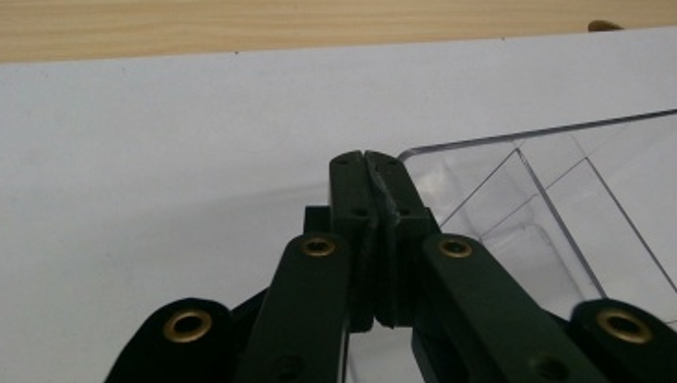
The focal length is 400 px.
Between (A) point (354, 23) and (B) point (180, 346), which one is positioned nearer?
(B) point (180, 346)

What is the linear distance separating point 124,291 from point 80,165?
70 millimetres

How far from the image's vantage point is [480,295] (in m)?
0.063

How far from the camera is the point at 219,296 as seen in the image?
0.583 feet

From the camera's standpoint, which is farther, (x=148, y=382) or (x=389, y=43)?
(x=389, y=43)

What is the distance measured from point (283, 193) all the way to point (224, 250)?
42 millimetres

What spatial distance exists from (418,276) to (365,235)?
0.014m

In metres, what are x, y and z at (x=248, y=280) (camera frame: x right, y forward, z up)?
(-0.041, 0.184, -0.040)

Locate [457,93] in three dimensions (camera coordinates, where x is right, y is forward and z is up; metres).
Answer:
(0.079, 0.266, 0.065)

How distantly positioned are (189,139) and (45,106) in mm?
77

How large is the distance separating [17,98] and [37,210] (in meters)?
0.069

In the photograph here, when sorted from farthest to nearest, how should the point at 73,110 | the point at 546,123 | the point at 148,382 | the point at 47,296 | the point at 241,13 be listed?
the point at 241,13 → the point at 546,123 → the point at 73,110 → the point at 47,296 → the point at 148,382

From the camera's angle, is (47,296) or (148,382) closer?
(148,382)

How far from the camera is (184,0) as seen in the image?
0.954 ft

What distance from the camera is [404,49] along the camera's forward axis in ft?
0.910

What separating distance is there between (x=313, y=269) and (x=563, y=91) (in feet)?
0.932

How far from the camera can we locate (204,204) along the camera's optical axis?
19.8 cm

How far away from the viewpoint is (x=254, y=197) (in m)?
0.204

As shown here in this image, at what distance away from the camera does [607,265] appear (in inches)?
8.87

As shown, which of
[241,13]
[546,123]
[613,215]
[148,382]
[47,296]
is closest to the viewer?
[148,382]

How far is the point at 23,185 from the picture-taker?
0.186m

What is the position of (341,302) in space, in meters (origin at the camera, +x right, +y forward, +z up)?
(0.000, 0.062, -0.017)

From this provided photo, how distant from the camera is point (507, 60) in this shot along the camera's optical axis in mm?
291
